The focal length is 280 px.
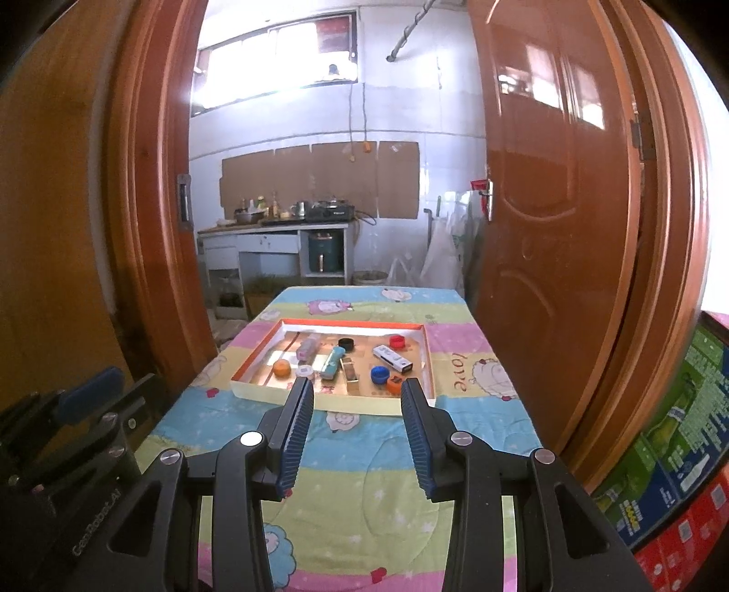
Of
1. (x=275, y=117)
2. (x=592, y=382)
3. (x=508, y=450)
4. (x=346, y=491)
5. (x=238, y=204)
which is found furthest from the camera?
(x=238, y=204)

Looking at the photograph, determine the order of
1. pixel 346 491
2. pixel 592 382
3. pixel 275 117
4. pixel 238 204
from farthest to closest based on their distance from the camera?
pixel 238 204 → pixel 275 117 → pixel 592 382 → pixel 346 491

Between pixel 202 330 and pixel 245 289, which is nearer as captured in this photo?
pixel 202 330

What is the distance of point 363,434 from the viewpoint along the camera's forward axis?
0.337 m

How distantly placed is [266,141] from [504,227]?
214.4 cm

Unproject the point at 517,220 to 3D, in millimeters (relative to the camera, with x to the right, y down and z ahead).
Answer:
(548, -317, 826)

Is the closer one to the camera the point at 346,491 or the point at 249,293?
the point at 346,491

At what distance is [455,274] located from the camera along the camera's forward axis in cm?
160.9

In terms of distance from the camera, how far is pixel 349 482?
0.267 m

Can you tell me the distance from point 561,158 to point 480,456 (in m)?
0.787

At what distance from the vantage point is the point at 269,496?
0.064m

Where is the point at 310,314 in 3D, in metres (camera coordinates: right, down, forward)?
(-0.119, 0.006, 0.686)

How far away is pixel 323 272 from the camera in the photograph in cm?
204.2

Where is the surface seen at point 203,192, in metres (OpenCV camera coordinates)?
(-1.533, -1.181, 2.295)

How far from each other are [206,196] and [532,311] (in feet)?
9.203

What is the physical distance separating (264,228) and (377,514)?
1.902 meters

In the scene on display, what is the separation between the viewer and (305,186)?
7.240ft

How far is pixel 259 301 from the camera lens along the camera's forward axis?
6.944 feet

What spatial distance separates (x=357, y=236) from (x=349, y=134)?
895 millimetres

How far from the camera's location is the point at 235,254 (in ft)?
6.459

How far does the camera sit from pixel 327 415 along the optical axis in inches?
14.54

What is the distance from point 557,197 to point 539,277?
9.73 inches

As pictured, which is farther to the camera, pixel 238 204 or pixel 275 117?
pixel 238 204
